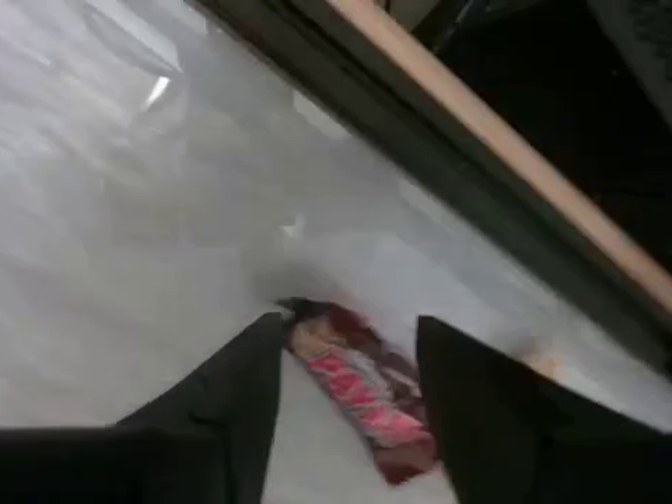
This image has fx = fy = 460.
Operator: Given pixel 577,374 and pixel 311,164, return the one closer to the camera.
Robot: Pixel 311,164
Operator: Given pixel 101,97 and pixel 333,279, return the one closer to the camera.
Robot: Pixel 101,97
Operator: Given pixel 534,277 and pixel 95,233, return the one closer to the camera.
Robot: Pixel 95,233
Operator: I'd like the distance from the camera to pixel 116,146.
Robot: ~5.6 inches
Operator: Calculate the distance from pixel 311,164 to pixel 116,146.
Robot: ~2.5 inches
